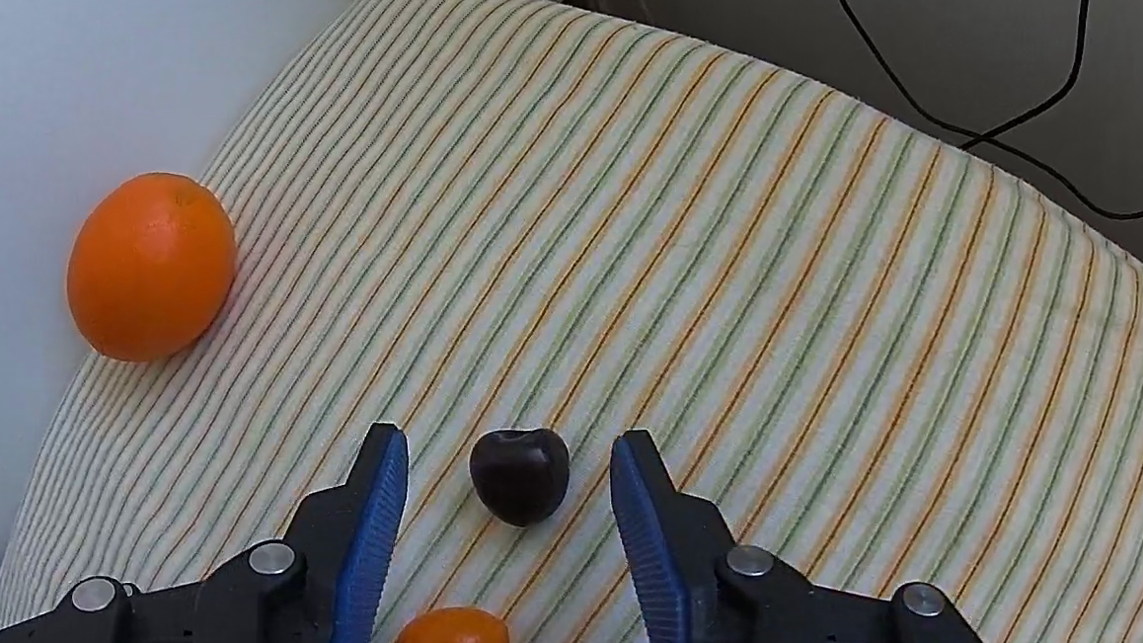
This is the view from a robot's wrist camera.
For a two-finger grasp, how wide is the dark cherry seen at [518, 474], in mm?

Roughly 23mm.

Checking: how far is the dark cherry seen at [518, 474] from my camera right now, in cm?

13cm or so.

